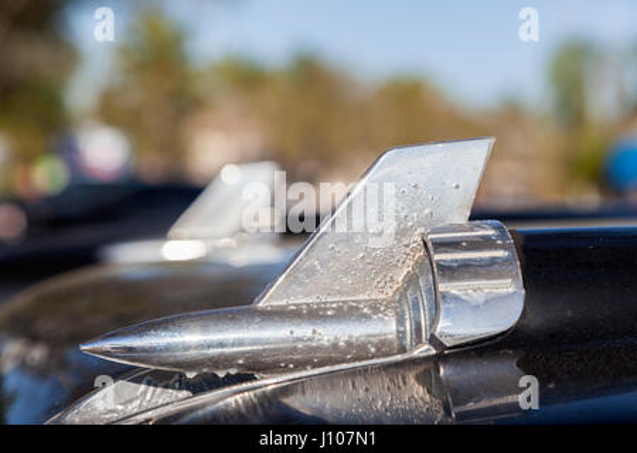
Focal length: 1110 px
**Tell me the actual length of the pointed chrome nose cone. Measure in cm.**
Tip to tip, the pointed chrome nose cone measures about 16.9 cm.

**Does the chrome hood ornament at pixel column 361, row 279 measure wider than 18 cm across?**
Nope.

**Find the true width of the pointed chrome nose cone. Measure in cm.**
The physical width of the pointed chrome nose cone comes out to 3.4 cm.

